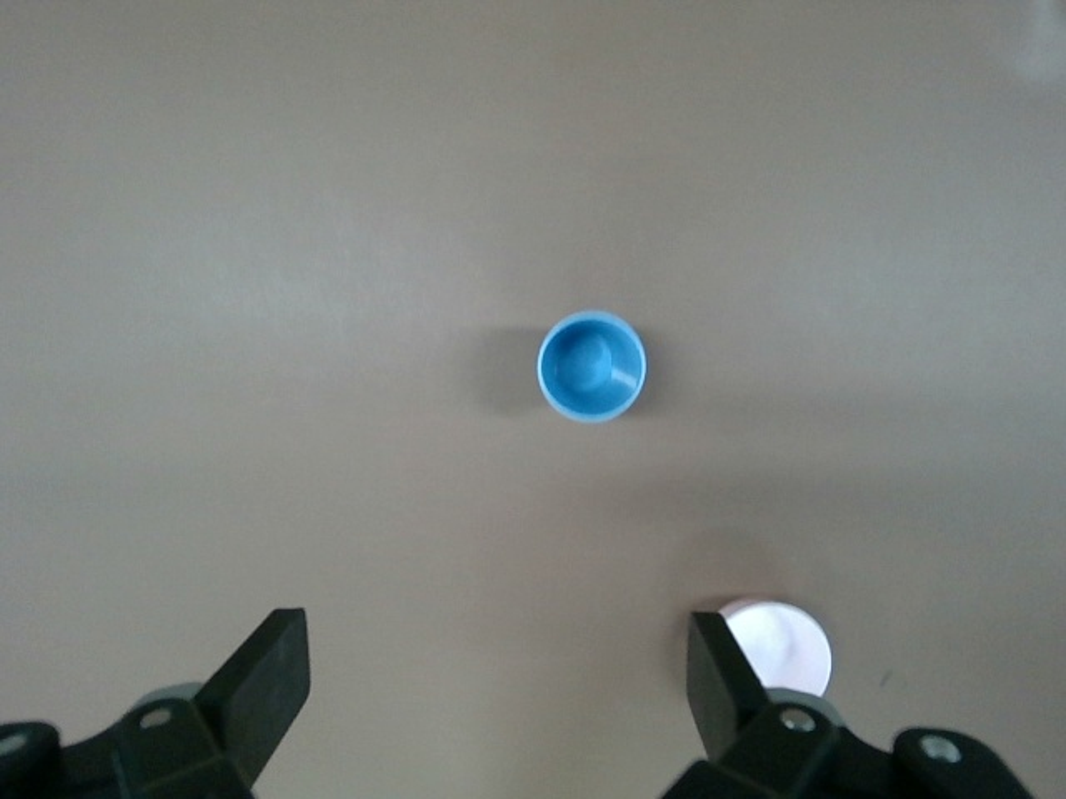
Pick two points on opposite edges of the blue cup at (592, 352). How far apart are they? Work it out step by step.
Real span ≈ 9.7 cm
Edge pixels: (592, 310), (592, 421)
Span in pixels = 421 − 310 = 111 px
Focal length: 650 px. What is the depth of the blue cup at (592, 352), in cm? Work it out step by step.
Distance from the camera = focal length × real span / span in pixels = 650 × 9.7 / 111 = 56.8 cm
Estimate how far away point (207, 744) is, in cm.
9.7
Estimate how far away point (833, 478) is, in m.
0.619
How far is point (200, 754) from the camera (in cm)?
9.3
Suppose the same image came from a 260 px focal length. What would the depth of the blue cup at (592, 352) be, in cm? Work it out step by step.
Distance from the camera = focal length × real span / span in pixels = 260 × 9.7 / 111 = 22.7 cm
